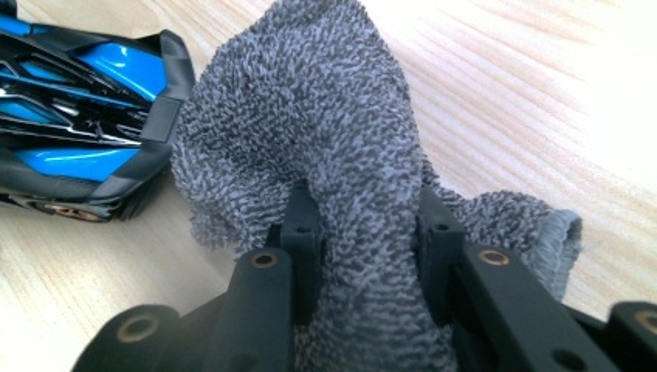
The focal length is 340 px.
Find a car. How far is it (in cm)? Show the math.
Location: (96, 87)
Opposite edges: (64, 216), (99, 34)
Size in the image = √((99 − 64)² + (216 − 34)²) = 185 px
Real size ≈ 6.7 cm
Depth = focal length × real size ÷ size in the image = 340 × 6.7 ÷ 185 = 12.3 cm
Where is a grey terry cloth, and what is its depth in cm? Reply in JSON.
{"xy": [298, 112], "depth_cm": 9.1}
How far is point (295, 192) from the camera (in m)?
0.091
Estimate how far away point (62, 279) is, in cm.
12.1
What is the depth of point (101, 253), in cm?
12.3
